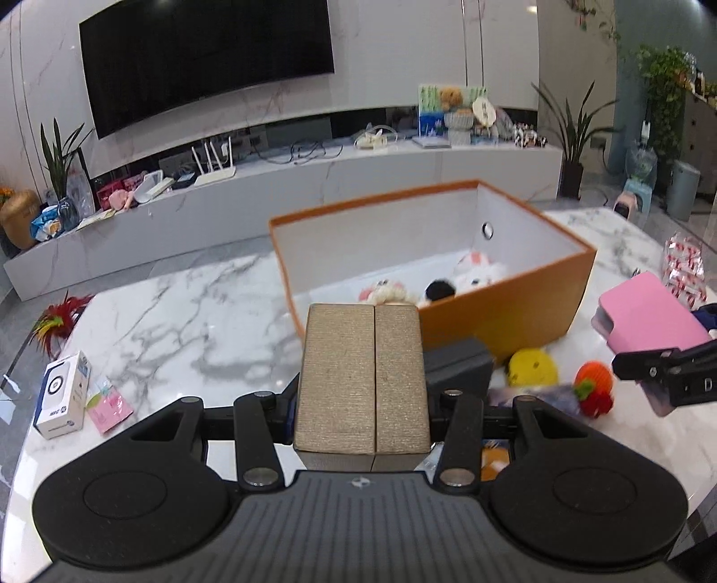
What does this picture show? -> A black robot gripper holds a tan box over a white marble table with an open orange-rimmed box and assorted small items, in a room with a wall-mounted TV.
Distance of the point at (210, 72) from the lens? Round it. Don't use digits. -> one hundred thirteen centimetres
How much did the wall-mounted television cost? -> Can't tell from the photo.
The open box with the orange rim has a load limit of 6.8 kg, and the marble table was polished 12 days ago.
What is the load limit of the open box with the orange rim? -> 6.8 kg
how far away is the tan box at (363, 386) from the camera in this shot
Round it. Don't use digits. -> eleven centimetres
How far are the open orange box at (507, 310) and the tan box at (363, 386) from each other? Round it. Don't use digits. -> twenty centimetres
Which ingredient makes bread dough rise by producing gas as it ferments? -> Yeast
